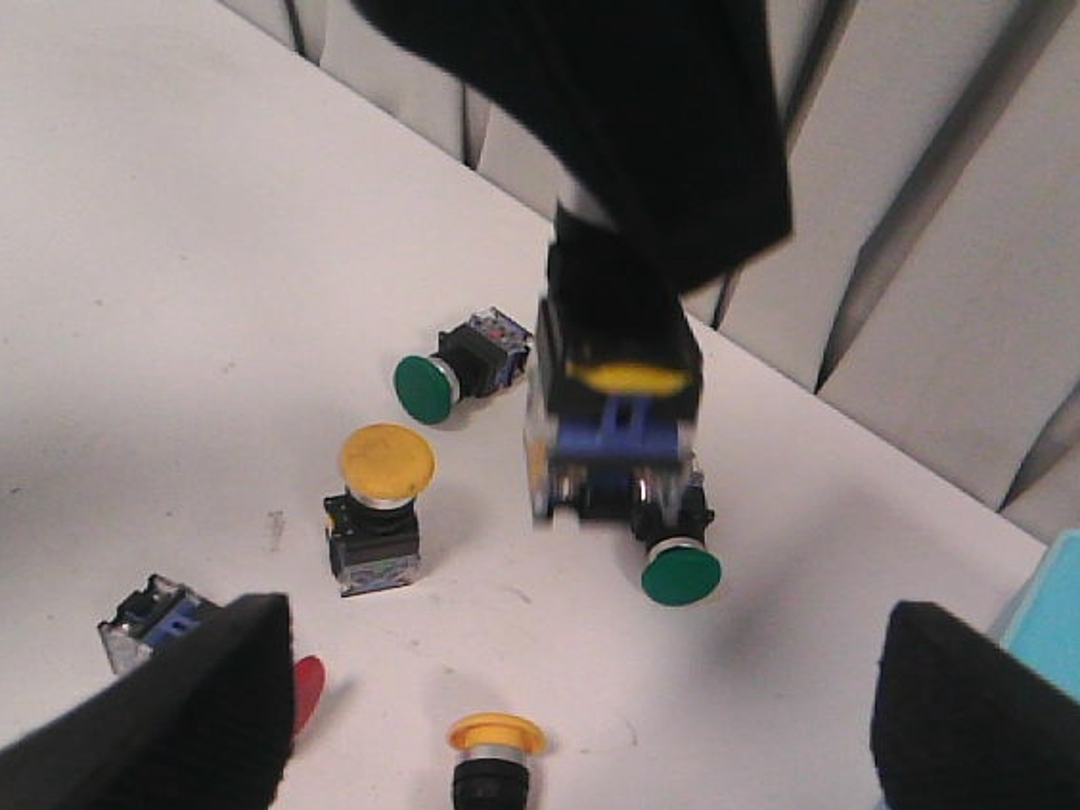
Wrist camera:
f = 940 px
Determine whether the yellow button seen at x=385, y=458 is wider than 20 mm.
yes
